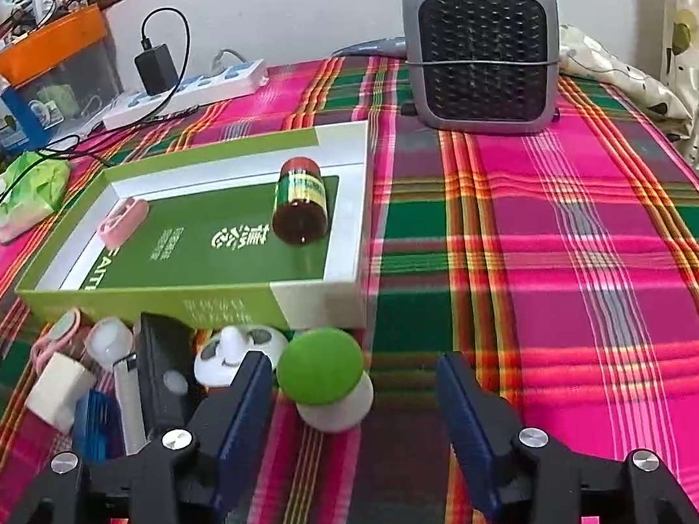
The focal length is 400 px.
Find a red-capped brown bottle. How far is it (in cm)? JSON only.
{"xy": [300, 207], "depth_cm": 21.7}
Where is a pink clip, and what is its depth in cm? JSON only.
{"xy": [124, 222], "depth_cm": 27.0}
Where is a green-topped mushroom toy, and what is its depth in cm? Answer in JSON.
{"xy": [329, 376], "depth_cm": 13.9}
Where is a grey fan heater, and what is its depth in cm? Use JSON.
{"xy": [483, 61], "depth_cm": 24.6}
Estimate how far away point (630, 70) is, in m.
0.357
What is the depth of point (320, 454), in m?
0.147
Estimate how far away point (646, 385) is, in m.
0.136
